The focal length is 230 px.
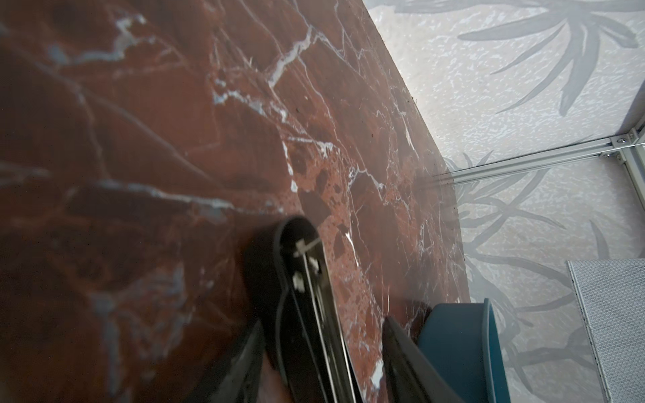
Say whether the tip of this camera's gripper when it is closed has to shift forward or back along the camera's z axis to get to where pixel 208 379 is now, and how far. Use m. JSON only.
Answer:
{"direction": "back", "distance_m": 0.031}

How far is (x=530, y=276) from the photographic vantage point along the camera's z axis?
0.593m

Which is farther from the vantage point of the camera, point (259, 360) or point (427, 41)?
point (427, 41)

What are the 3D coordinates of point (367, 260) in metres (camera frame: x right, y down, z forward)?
(0.038, 0.046, 0.187)

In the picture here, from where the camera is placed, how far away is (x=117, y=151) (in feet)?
0.232

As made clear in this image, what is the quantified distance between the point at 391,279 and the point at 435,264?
18.7 centimetres

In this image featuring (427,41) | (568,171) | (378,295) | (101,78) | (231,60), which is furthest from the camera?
(568,171)

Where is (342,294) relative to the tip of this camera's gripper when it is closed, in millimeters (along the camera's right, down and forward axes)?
(15, 8, 58)

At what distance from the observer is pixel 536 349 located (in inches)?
21.72

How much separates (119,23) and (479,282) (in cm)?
82.7

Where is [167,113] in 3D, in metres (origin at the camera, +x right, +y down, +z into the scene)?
(-0.057, -0.030, 0.084)

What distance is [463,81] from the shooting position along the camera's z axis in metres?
0.431

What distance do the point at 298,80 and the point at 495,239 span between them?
749mm

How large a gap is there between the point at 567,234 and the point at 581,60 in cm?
39.8

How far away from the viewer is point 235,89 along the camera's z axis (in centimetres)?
11.0

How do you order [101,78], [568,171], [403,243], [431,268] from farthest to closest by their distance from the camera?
[568,171], [431,268], [403,243], [101,78]

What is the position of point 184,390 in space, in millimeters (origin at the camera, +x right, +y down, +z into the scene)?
(-45, 59, 75)

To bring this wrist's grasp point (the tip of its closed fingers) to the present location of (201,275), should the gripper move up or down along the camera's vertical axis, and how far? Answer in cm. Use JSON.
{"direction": "up", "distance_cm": 2.5}

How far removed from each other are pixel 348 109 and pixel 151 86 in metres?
0.152

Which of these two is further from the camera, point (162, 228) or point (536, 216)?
point (536, 216)

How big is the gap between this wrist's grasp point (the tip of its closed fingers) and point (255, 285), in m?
0.032

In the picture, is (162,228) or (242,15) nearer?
(162,228)

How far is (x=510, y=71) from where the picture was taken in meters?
0.410

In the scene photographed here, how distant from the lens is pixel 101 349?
62mm

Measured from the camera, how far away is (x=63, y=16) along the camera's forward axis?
6.6cm

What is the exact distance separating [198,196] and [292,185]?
2.07 inches

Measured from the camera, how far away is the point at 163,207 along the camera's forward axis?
78 mm
